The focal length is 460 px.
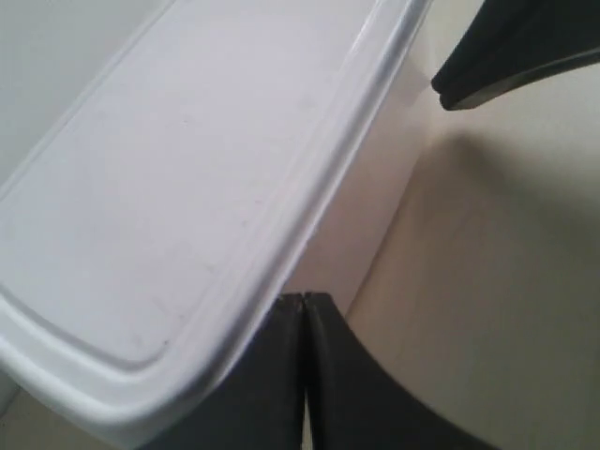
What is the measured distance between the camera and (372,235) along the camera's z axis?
0.180 m

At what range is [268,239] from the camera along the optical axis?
0.405ft

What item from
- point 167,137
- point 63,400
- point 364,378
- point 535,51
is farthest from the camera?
point 167,137

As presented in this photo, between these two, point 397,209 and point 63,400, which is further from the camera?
point 397,209

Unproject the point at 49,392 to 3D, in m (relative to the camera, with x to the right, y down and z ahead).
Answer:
(-0.061, 0.046, 0.114)

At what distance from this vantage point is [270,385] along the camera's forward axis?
75mm

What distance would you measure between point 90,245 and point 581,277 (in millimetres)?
157

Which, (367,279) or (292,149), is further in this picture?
(367,279)

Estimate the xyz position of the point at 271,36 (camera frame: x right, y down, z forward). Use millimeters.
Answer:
(-11, -66, 183)

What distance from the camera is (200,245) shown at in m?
0.131

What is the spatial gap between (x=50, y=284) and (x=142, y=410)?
0.059 meters

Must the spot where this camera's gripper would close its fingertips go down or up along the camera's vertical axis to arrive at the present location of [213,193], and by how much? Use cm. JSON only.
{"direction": "up", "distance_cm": 3.5}

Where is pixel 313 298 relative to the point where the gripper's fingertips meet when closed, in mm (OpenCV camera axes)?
(2, -9, -9)

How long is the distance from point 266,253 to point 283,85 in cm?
6.7

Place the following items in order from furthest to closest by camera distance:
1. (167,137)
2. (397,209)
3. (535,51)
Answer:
(397,209) → (167,137) → (535,51)

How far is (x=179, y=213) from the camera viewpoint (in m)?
0.142

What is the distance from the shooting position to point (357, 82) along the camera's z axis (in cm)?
14.8

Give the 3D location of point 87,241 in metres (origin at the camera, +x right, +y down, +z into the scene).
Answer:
(-0.067, 0.012, 0.149)

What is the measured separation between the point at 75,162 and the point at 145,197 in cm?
4.5

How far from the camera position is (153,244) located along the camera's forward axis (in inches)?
5.44

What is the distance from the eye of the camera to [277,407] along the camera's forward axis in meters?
0.068

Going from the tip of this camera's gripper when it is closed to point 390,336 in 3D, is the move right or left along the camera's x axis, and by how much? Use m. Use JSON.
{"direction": "right", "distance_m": 0.031}

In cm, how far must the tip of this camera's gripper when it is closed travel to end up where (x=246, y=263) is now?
2.2

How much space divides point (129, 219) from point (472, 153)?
137mm

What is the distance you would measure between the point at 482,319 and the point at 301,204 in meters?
0.076

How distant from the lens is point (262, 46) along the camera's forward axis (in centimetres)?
18.0

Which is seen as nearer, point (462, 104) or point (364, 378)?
point (364, 378)
